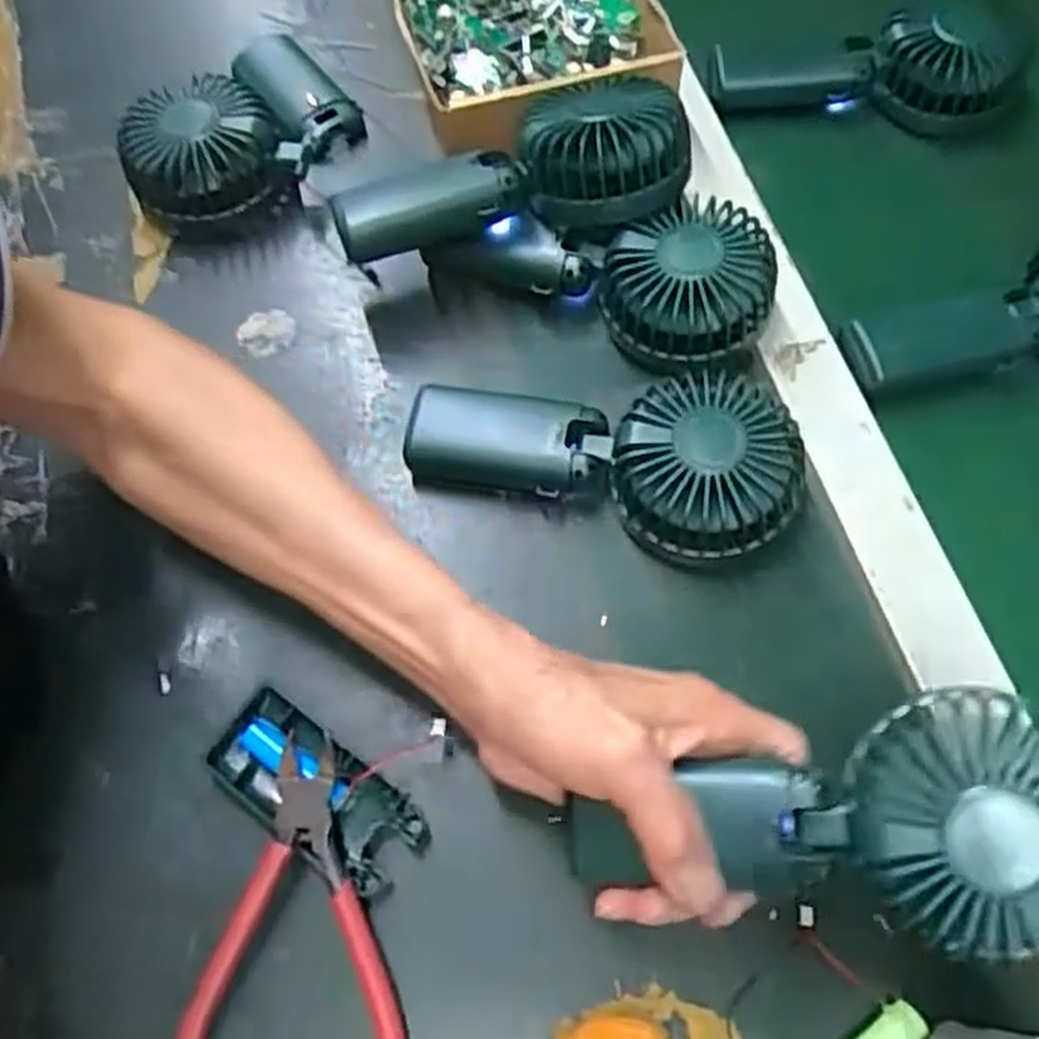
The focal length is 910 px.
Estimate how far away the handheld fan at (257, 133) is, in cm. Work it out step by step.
Edge pixels: (132, 192), (341, 89)
Real size ≈ 13.5 cm
Apparent size = √((341 − 132)² + (192 − 89)²) = 233 px
Distance = focal length × real size ÷ apparent size = 910 × 13.5 ÷ 233 = 52.7 cm
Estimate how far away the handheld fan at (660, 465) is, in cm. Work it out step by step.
Edge pixels: (413, 480), (804, 462)
Real size ≈ 18.5 cm
Apparent size = √((804 − 413)² + (480 − 462)²) = 391 px
Distance = focal length × real size ÷ apparent size = 910 × 18.5 ÷ 391 = 43.1 cm
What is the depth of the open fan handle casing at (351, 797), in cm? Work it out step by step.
Edge pixels: (242, 709), (421, 852)
Real size ≈ 9.7 cm
Apparent size = √((421 − 242)² + (852 − 709)²) = 229 px
Distance = focal length × real size ÷ apparent size = 910 × 9.7 ÷ 229 = 38.5 cm
